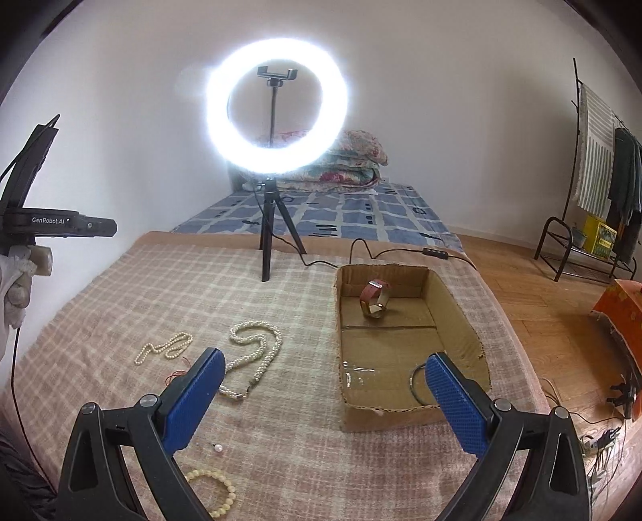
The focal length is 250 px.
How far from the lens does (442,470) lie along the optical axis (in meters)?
0.178

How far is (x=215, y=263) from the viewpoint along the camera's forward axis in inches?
20.88

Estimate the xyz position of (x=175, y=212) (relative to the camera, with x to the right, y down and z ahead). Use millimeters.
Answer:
(-566, -253, 802)

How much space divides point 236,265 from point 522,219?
2064 millimetres

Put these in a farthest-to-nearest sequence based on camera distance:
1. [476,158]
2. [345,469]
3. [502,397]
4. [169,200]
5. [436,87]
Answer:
[476,158], [436,87], [169,200], [502,397], [345,469]

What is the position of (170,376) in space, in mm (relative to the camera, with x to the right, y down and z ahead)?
(-208, 133, 272)

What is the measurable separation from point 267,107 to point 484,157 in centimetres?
154.0

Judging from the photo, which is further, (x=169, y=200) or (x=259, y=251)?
(x=169, y=200)

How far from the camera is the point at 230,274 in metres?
0.495

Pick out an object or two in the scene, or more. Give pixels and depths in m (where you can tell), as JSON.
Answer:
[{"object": "open cardboard box", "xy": [461, 316], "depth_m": 0.305}, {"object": "cream bead bracelet", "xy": [218, 491]}, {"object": "bed", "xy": [120, 304], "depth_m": 0.386}, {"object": "thick twisted pearl necklace", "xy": [257, 353]}]

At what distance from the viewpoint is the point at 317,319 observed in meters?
0.391

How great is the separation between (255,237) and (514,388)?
668mm

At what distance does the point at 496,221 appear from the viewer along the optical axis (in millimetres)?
1530

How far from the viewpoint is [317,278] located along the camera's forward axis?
49.2 cm

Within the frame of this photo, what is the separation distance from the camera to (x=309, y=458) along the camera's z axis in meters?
0.205

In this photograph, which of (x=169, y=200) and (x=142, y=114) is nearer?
(x=142, y=114)

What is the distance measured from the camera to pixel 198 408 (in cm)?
7.5

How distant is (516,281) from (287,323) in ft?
4.569
